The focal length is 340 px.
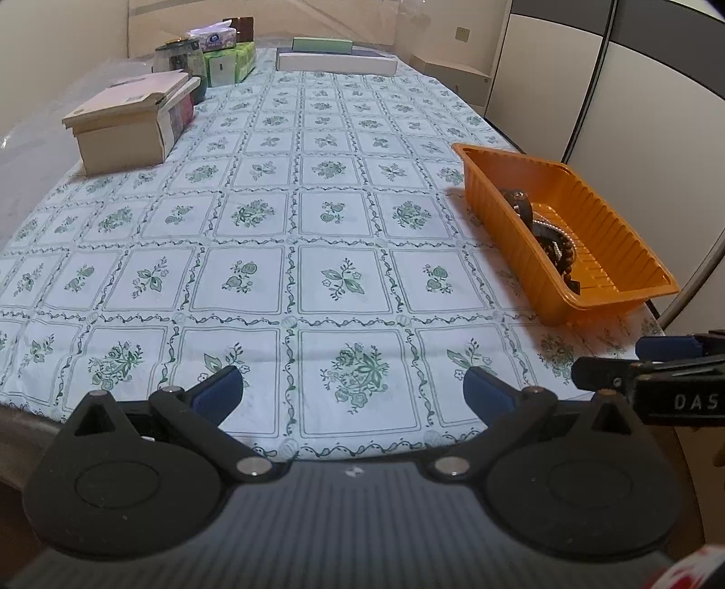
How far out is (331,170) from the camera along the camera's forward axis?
425mm

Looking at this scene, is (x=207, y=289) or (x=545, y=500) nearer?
(x=545, y=500)

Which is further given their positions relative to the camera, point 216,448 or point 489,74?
point 489,74

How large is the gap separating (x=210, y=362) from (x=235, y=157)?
33.5 cm

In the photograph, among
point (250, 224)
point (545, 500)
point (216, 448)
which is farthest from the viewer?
point (250, 224)

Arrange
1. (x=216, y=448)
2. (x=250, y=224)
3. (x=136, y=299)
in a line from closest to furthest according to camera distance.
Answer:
(x=216, y=448) → (x=136, y=299) → (x=250, y=224)

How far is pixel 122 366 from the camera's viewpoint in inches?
7.73

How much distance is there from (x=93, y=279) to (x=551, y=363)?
42.0cm

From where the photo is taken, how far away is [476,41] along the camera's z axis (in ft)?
5.356

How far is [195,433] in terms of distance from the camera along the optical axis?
68mm

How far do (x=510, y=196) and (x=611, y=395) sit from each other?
0.278m

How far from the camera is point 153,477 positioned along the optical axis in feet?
0.159

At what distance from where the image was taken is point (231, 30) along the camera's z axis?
0.694 meters

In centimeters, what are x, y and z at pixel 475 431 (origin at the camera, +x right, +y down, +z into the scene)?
(8.0, 9.4, 19.4)

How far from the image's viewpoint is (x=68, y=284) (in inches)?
9.57

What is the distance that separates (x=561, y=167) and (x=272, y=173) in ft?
1.364

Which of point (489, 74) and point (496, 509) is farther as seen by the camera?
point (489, 74)

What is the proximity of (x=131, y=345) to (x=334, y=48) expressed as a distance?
1.054 m

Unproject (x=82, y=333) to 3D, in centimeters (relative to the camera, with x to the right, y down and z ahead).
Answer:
(-22.2, 3.9, 20.8)

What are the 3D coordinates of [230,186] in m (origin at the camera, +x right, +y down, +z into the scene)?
(-0.150, -0.123, 0.381)

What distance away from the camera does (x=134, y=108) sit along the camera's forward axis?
0.351 meters

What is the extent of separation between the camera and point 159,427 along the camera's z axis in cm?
7.9

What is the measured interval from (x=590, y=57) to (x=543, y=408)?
170.4 cm
